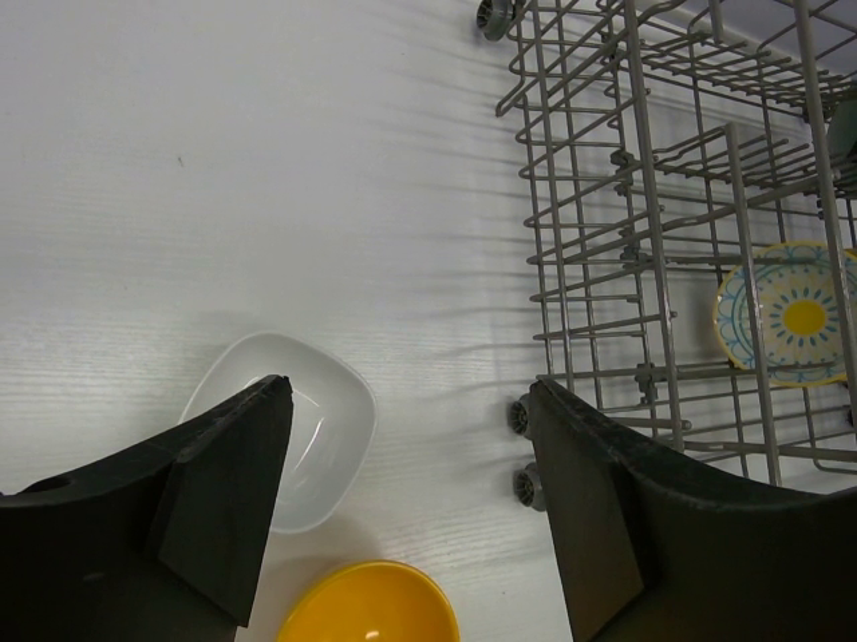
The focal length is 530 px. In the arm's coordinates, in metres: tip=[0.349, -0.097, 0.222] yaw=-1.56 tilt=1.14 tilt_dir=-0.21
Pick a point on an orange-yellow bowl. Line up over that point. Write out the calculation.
Orange-yellow bowl: at (379, 601)
Where the gripper would land: (285, 415)
Gap right in the picture ≈ 0.058 m
Gap up in the picture ≈ -0.113 m
Picture right, in the arm's axes = (cos(yaw), sin(yaw)) = (cos(-1.56), sin(-1.56)) = (0.011, -1.000)
Picture up, in the arm's axes = (-sin(yaw), cos(yaw)) = (1.000, 0.011)
Move = gap right · picture right + gap up · picture up = 0.058 · (0.011, -1.000) + (-0.113) · (1.000, 0.011) = (-0.112, -0.059) m
New position = tip + move = (0.349, -0.097) + (-0.112, -0.059) = (0.237, -0.156) m
Length of the move = √((-0.112)² + (-0.059)²) = 0.127 m
Lined up before moving (within 0.02 m)? 0.127 ≥ 0.02, so no
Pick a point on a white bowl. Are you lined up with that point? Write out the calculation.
White bowl: at (335, 401)
Where the gripper would land: (285, 415)
Gap right in the picture ≈ 0.028 m
Gap up in the picture ≈ 0.008 m
Picture right, in the arm's axes = (cos(yaw), sin(yaw)) = (cos(-1.56), sin(-1.56)) = (0.011, -1.000)
Picture up, in the arm's axes = (-sin(yaw), cos(yaw)) = (1.000, 0.011)
Move = gap right · picture right + gap up · picture up = 0.028 · (0.011, -1.000) + 0.008 · (1.000, 0.011) = (0.008, -0.028) m
New position = tip + move = (0.349, -0.097) + (0.008, -0.028) = (0.357, -0.125) m
Length of the move = √(0.008² + (-0.028)²) = 0.029 m
Lined up (within 0.02 m)? 0.029 ≥ 0.02, so no
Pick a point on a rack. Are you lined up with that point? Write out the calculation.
Rack: at (650, 207)
Where the gripper would land: (285, 415)
Gap right in the picture ≈ 0.162 m
Gap up in the picture ≈ 0.106 m
Picture right, in the arm's axes = (cos(yaw), sin(yaw)) = (cos(-1.56), sin(-1.56)) = (0.011, -1.000)
Picture up, in the arm's axes = (-sin(yaw), cos(yaw)) = (1.000, 0.011)
Move = gap right · picture right + gap up · picture up = 0.162 · (0.011, -1.000) + 0.106 · (1.000, 0.011) = (0.108, -0.161) m
New position = tip + move = (0.349, -0.097) + (0.108, -0.161) = (0.457, -0.258) m
Length of the move = √(0.108² + (-0.161)²) = 0.194 m
Lined up (within 0.02 m)? 0.194 ≥ 0.02, so no
